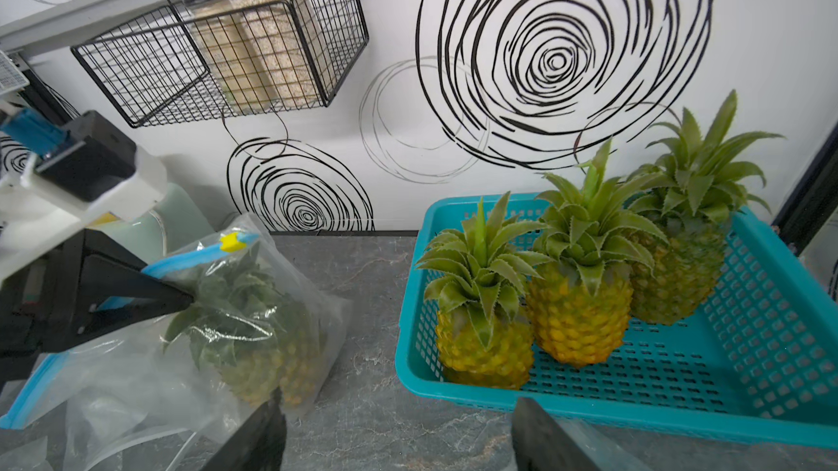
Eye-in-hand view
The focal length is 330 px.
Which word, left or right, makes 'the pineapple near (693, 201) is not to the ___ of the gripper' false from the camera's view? right
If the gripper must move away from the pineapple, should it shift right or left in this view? left
